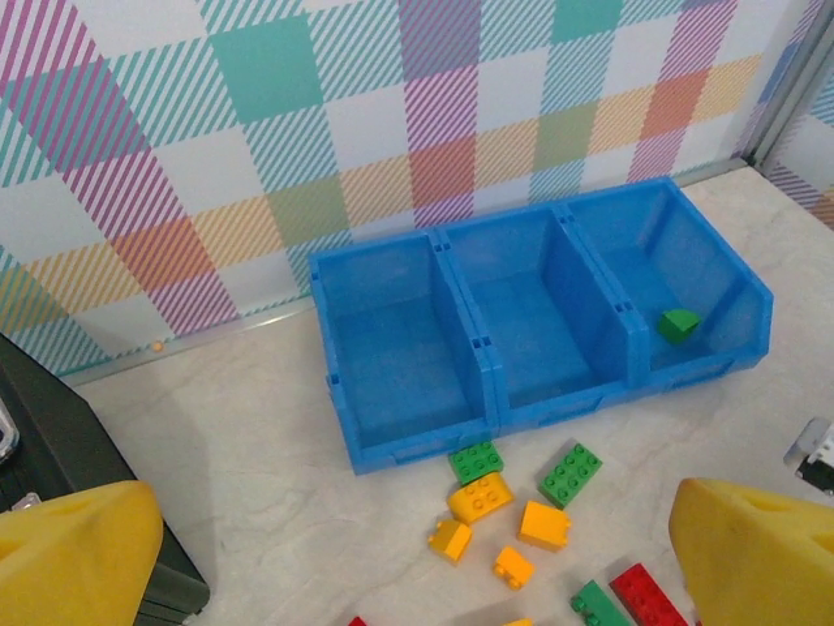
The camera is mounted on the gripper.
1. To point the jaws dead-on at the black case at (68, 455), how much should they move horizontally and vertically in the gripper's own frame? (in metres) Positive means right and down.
(-0.259, 0.192)
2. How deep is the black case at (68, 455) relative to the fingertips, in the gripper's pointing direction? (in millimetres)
231
